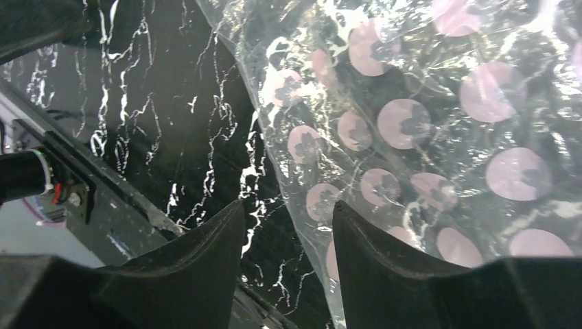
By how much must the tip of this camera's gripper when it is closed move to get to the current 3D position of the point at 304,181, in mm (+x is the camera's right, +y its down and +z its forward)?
(12, -9, 79)

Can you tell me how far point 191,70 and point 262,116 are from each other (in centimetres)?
8.2

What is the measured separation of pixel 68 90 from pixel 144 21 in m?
0.168

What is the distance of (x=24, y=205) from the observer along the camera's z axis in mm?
504

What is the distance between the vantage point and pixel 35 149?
0.412 meters

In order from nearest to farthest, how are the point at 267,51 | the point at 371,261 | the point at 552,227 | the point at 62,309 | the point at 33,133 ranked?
the point at 62,309, the point at 371,261, the point at 552,227, the point at 267,51, the point at 33,133

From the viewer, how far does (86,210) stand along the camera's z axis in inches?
15.59

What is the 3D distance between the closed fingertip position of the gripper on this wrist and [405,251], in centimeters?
7.3

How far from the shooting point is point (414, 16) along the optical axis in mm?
169

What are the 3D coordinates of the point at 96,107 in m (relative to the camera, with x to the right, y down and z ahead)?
(-0.225, -0.070, 0.339)

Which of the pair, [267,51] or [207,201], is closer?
[267,51]

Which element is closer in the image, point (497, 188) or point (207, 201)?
point (497, 188)

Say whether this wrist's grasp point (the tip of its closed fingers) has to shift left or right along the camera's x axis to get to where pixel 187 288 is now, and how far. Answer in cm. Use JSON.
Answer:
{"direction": "left", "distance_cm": 2.1}

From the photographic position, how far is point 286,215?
244 mm

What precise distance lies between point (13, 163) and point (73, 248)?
15.1 centimetres

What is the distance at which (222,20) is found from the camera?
9.12 inches

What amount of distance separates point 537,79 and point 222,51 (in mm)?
207

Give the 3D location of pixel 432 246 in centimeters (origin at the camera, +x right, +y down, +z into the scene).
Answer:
(9.2, 5.1, 19.3)

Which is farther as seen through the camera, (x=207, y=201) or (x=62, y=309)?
(x=207, y=201)

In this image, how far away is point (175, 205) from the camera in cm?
31.0

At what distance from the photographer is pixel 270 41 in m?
0.216

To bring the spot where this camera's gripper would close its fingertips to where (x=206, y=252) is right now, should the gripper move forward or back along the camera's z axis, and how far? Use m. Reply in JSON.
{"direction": "back", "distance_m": 0.067}

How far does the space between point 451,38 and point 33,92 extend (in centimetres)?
50.3

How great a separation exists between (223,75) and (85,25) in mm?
196

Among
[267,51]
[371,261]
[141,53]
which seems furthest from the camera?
[141,53]

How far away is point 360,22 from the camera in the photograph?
183mm

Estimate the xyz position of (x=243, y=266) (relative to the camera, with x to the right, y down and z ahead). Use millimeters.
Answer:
(-45, 94, 281)
